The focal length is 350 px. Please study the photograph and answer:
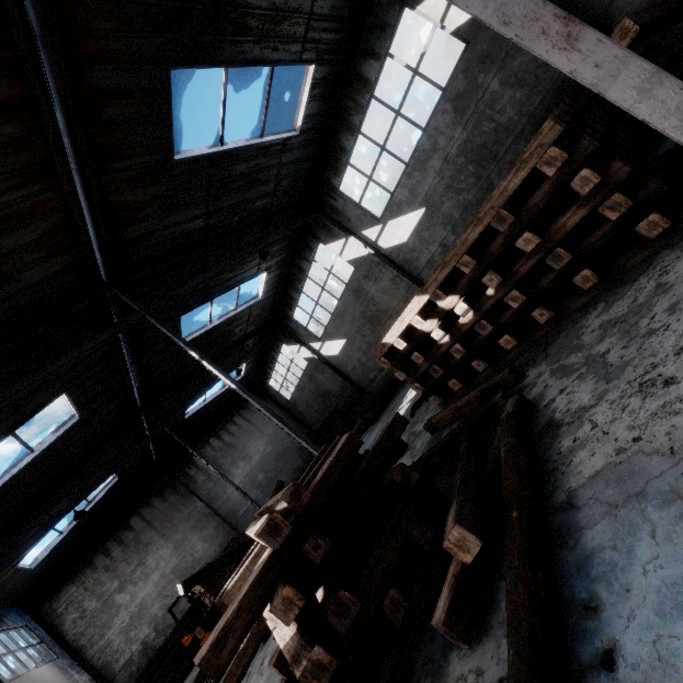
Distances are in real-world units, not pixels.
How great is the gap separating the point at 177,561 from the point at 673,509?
23166 mm

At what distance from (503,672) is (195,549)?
21.9 metres

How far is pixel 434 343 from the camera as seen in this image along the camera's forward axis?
285 inches

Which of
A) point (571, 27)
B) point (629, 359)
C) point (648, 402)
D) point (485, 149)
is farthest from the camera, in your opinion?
point (485, 149)

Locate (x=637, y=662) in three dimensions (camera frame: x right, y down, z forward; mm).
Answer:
(1475, 1602, 1757)

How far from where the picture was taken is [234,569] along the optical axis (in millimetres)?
11073

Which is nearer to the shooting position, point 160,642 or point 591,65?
point 591,65

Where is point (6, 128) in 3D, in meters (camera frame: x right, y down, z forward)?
(-5.24, -3.32, 5.47)

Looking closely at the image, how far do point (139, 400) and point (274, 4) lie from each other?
45.9 ft

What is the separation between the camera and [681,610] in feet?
5.72

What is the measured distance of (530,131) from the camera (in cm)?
916

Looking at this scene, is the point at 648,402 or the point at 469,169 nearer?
the point at 648,402

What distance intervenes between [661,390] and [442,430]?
4.46 m

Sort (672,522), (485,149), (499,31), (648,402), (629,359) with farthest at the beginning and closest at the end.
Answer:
1. (485,149)
2. (629,359)
3. (648,402)
4. (499,31)
5. (672,522)

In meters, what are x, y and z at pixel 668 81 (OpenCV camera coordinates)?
(2.12, -1.68, 2.26)

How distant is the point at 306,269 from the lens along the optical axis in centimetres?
1651

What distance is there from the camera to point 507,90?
8932mm

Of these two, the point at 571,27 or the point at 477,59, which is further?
the point at 477,59

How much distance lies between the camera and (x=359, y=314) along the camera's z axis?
646 inches

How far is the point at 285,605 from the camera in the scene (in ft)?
10.4

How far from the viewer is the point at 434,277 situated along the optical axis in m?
6.09

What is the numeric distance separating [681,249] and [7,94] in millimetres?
9251

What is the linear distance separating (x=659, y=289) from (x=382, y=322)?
487 inches
